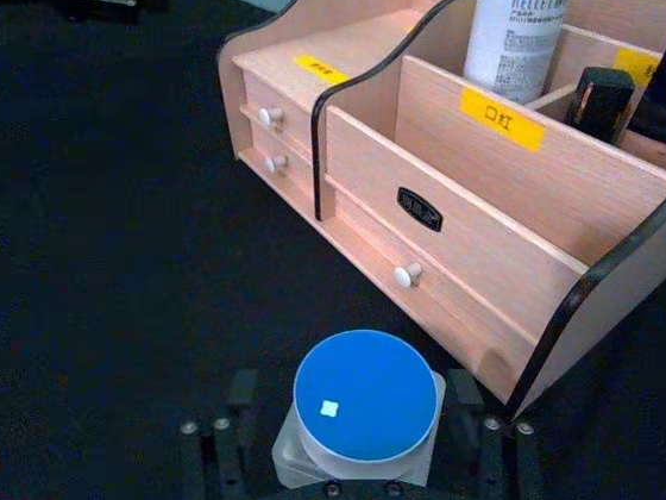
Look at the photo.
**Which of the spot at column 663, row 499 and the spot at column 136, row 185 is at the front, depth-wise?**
The spot at column 663, row 499.

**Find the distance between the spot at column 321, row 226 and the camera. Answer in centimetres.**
Roughly 31.5 centimeters.

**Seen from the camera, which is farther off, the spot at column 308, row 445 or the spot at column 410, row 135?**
The spot at column 410, row 135.

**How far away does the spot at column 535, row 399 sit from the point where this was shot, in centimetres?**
Roughly 23.1 centimeters.

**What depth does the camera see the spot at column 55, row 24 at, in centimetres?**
Roughly 60.6 centimeters.

